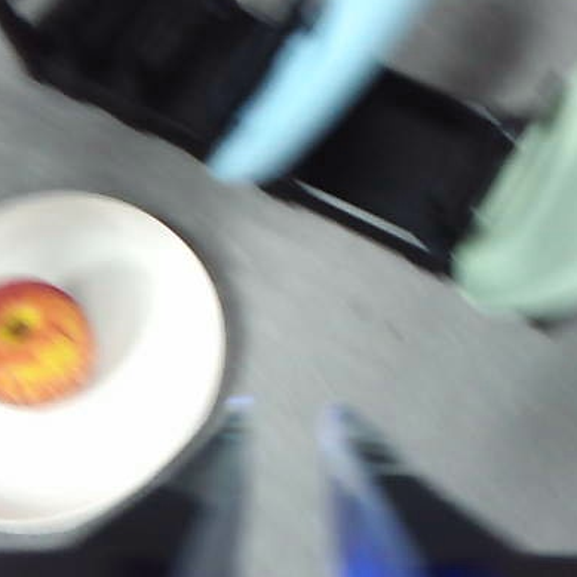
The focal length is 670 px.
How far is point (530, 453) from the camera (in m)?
0.38
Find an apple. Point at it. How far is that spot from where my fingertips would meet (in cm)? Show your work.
Where the fingertips would meet: at (288, 423), depth ≈ 13.4 cm
Apple: at (25, 337), depth ≈ 34.9 cm
Forward = object depth - fingertip depth = 34.9 - 13.4 = 21.5 cm
Right of the fingertips ≈ -13.7 cm
Down from the fingertips ≈ -0.4 cm
Total distance = sqrt(forward^2 + right^2 + down^2) = sqrt(21.5^2 + (-13.7)^2 + (-0.4)^2) = 25.5 cm
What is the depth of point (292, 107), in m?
0.30
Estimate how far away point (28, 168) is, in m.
0.46
